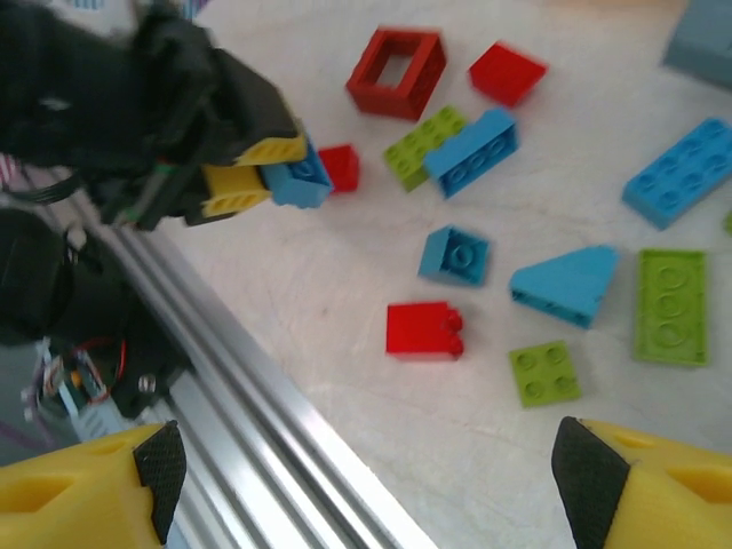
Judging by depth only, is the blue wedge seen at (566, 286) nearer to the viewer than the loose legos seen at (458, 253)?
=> yes
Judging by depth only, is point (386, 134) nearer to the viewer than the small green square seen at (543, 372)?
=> no
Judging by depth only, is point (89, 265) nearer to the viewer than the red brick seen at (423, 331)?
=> no
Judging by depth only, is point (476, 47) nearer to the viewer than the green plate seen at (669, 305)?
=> no
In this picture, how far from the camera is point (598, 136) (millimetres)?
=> ~301 millimetres
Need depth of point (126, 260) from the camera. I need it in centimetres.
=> ~43.6 centimetres
